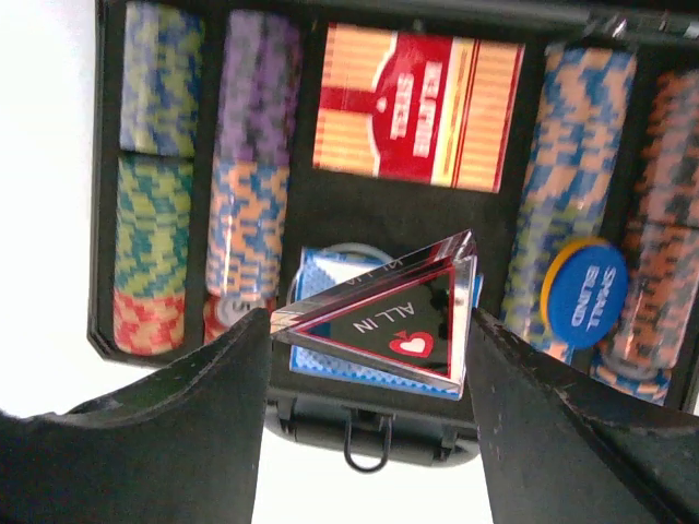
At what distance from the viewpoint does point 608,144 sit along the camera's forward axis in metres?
0.20

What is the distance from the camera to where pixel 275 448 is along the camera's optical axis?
327mm

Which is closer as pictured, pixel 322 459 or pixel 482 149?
pixel 482 149

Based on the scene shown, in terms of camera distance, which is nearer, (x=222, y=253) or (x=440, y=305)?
(x=440, y=305)

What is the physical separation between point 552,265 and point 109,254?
0.741 feet

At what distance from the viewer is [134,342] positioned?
0.834 ft

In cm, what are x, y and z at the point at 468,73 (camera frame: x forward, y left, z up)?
(21.1, -5.4, 8.6)

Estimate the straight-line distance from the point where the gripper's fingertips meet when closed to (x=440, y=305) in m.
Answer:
0.03

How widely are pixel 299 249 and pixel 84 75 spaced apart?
18.6cm

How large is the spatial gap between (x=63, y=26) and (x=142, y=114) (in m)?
0.12

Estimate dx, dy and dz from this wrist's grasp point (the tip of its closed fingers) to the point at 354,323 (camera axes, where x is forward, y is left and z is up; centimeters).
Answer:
(-1.0, 0.5, 0.0)

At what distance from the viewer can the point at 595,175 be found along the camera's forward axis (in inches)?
8.06

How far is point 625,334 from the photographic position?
0.22 m

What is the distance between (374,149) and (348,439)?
0.18 metres

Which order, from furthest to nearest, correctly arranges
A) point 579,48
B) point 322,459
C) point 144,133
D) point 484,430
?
point 322,459 → point 144,133 → point 579,48 → point 484,430

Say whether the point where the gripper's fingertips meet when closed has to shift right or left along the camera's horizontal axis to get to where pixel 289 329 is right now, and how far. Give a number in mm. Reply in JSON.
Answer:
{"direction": "left", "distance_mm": 25}

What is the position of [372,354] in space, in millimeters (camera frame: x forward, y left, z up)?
(146, -7, -29)

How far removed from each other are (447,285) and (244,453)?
6.5cm

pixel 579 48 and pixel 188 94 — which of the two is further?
pixel 188 94

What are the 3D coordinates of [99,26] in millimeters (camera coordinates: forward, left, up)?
(242, 126, 119)

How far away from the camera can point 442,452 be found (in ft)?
0.93

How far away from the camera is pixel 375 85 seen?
0.22m

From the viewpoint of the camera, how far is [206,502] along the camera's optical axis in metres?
0.08

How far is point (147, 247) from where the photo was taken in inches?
9.58

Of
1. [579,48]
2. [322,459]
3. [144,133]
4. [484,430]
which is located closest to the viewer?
[484,430]

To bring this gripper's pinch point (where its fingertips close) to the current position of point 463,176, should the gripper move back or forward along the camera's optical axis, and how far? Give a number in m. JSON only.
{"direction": "forward", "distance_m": 0.070}

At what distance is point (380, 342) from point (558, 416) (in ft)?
0.25
